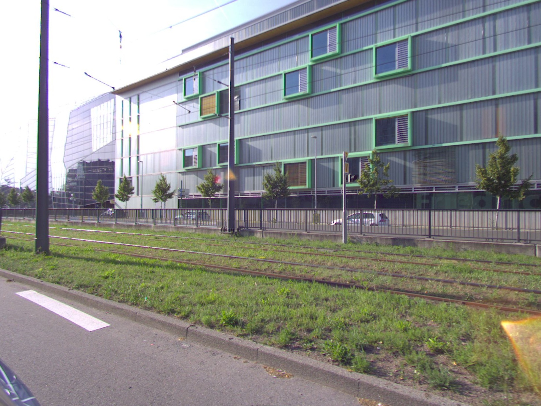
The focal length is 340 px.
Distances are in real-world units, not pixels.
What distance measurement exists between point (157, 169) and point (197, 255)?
166 ft

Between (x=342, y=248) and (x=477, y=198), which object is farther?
(x=477, y=198)

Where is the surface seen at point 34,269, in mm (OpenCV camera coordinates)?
(-5341, 1457, 7594)

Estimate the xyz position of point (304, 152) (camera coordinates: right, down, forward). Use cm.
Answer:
(402, -583, 4016)

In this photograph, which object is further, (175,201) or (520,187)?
(175,201)

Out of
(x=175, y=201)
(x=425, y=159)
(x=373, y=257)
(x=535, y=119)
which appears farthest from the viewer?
(x=175, y=201)

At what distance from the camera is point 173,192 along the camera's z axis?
54.6m

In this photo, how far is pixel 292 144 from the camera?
41.3 metres

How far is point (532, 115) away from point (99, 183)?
2390 inches

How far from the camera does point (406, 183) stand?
109 ft

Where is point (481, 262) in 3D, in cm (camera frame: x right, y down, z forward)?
(549, 150, 881)

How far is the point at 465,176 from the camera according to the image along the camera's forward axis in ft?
99.3

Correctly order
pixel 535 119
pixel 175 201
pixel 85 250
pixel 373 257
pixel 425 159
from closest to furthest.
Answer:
1. pixel 373 257
2. pixel 85 250
3. pixel 535 119
4. pixel 425 159
5. pixel 175 201

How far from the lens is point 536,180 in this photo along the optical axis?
27.3 meters

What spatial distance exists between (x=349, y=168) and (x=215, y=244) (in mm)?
6004

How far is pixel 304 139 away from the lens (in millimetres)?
40175

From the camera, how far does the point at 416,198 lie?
3689cm

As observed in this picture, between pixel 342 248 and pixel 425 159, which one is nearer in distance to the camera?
pixel 342 248

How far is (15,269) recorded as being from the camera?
7645 mm

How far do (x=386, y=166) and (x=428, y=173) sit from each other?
6015 millimetres

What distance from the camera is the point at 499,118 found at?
1137 inches

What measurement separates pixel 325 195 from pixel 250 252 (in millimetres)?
28531

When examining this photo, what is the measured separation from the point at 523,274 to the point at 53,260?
1128 centimetres
